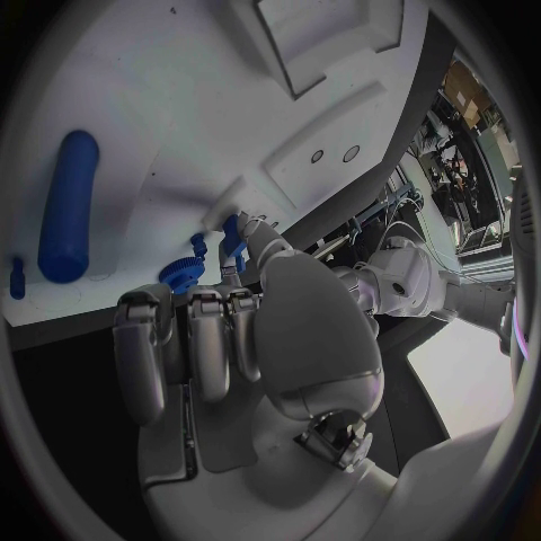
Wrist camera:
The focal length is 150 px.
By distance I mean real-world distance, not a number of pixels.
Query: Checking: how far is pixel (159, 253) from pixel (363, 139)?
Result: Just about 220 millimeters.
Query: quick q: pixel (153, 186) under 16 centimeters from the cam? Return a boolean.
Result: true
